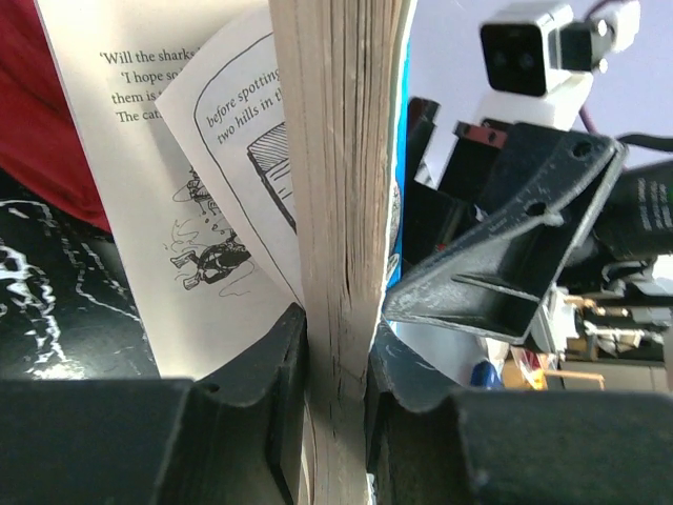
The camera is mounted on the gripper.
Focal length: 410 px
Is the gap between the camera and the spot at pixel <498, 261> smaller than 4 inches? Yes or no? no
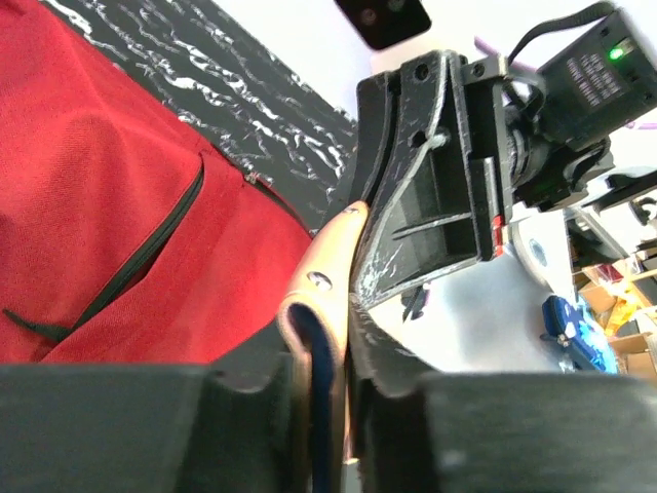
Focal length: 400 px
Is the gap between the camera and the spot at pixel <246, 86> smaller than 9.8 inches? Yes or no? no
